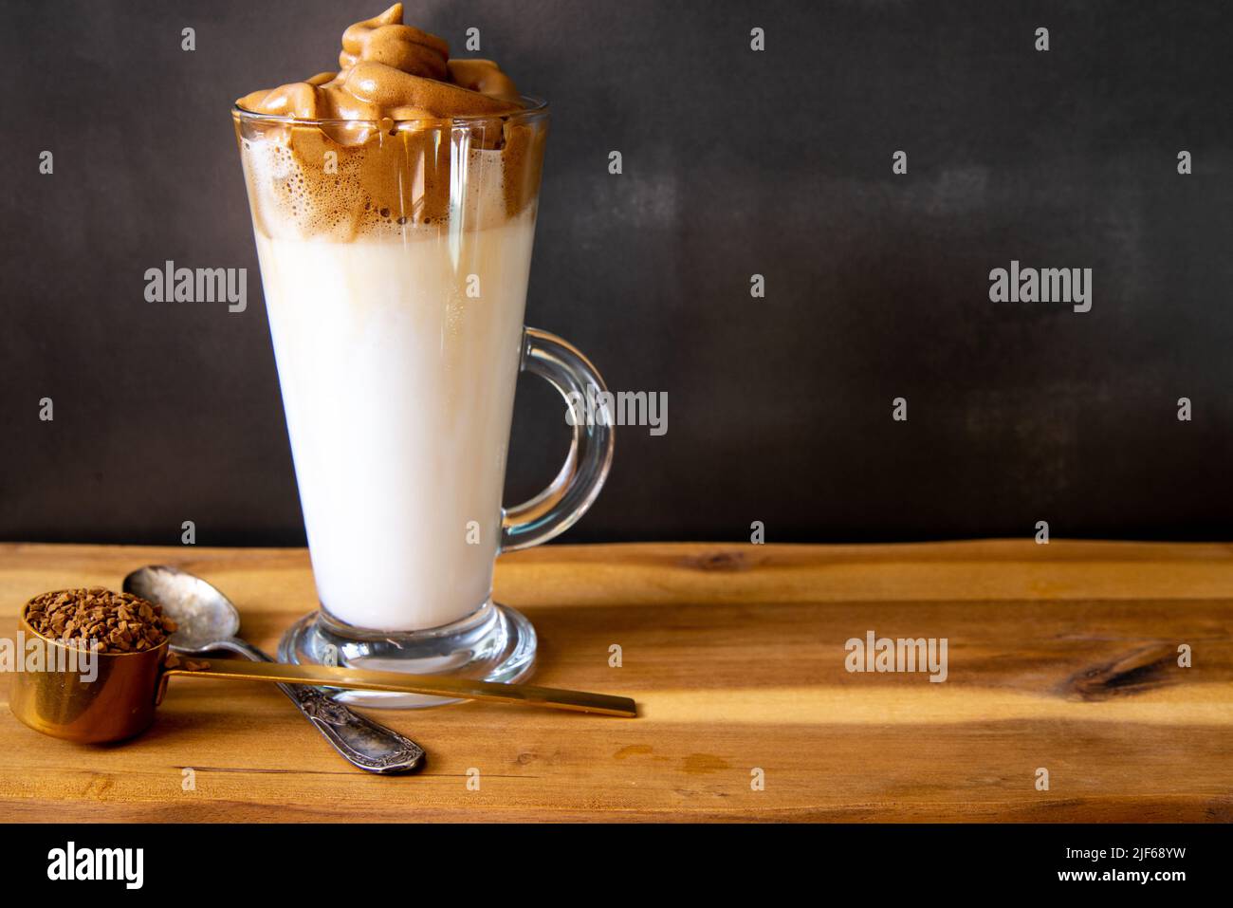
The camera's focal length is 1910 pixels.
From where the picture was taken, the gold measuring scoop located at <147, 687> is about 45.3 centimeters away.
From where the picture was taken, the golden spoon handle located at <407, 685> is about 45.9 centimeters away.
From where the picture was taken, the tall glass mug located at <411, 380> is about 45.8 centimeters away.
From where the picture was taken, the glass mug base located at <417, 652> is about 48.5 centimeters away.
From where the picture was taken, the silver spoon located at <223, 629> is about 50.9 centimeters away.
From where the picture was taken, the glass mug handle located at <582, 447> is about 50.3 centimeters away.
